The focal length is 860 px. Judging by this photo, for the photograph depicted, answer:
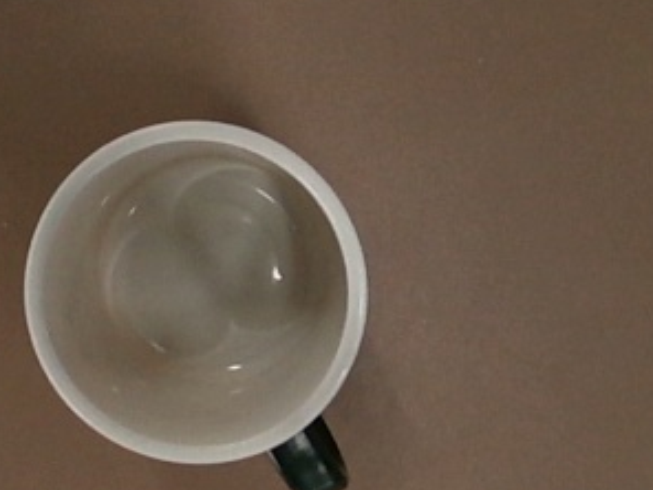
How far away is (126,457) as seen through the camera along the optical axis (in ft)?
1.05

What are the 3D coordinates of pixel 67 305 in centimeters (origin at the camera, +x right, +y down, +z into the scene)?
(-8.1, 1.9, 25.8)

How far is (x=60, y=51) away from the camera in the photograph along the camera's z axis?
0.31 metres

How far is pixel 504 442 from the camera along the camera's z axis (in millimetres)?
330

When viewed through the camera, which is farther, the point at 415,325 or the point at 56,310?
the point at 415,325

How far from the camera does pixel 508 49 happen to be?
0.32 meters

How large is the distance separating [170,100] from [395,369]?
0.431 ft

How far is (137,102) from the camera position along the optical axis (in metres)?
0.32

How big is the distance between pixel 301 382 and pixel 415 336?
0.08 meters

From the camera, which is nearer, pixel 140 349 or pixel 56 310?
pixel 56 310

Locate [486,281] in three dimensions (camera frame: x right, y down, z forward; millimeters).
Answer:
(59, 14, 327)

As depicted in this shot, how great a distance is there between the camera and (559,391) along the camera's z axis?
13.03 inches

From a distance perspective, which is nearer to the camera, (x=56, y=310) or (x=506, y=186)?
(x=56, y=310)

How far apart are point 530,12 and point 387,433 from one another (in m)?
0.16

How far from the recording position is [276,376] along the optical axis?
290 mm

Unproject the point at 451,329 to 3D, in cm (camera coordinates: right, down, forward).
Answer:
(4.6, 3.2, 32.7)

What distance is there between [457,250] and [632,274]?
0.213 ft

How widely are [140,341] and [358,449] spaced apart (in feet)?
0.30

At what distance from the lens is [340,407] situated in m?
0.33

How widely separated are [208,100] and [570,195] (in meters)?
0.14

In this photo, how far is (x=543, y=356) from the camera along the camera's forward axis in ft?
1.08
